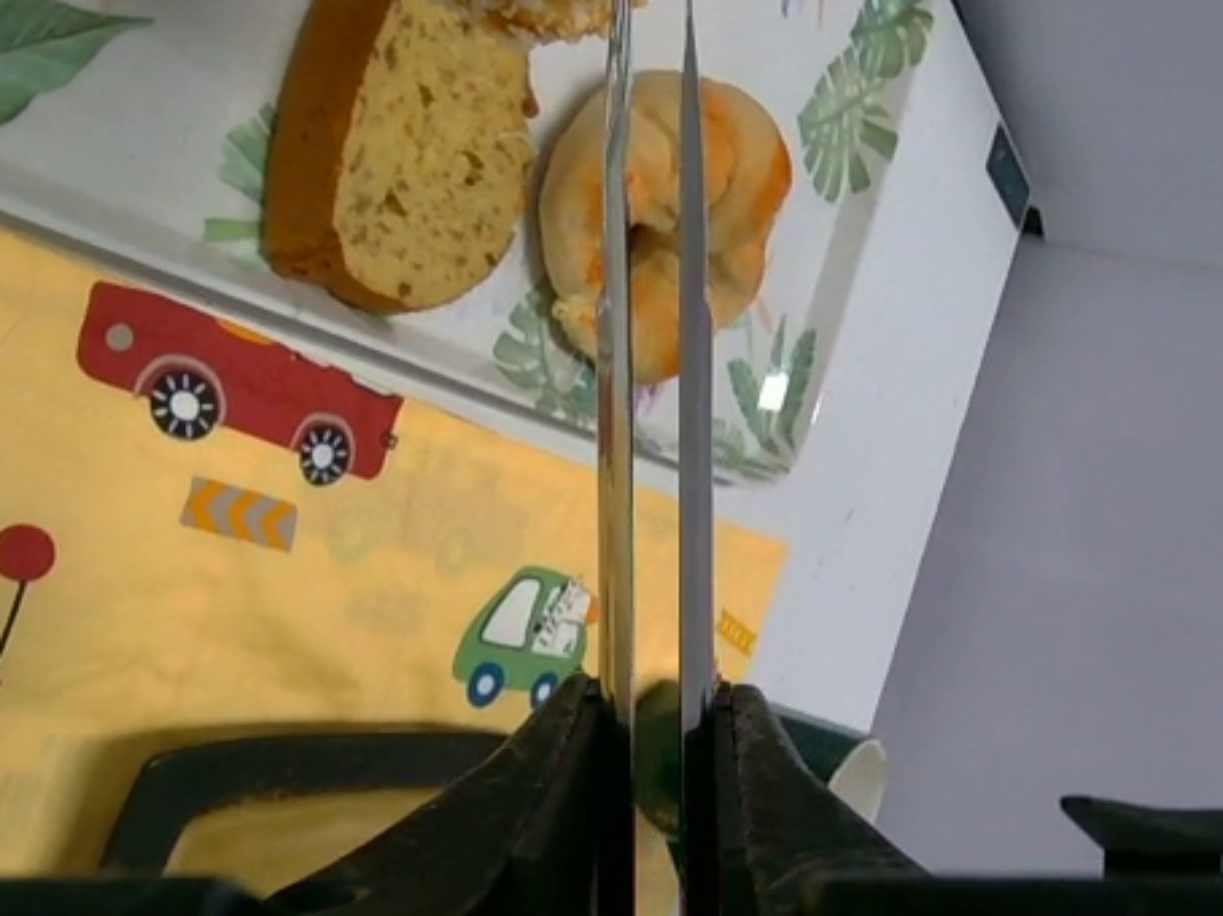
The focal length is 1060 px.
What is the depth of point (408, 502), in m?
0.350
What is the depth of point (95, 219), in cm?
23.9
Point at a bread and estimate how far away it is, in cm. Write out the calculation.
Pixel: (402, 138)
Endpoints: (279, 120), (528, 165)
Size in the image = sqrt((528 - 279)^2 + (165 - 120)^2) = 253 px
True size: about 7.0 cm
Depth = focal length * true size / size in the image = 1060 * 7.0 / 253 = 29.3 cm
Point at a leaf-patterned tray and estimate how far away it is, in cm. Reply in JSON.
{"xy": [79, 79], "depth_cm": 22.9}
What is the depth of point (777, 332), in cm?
52.2
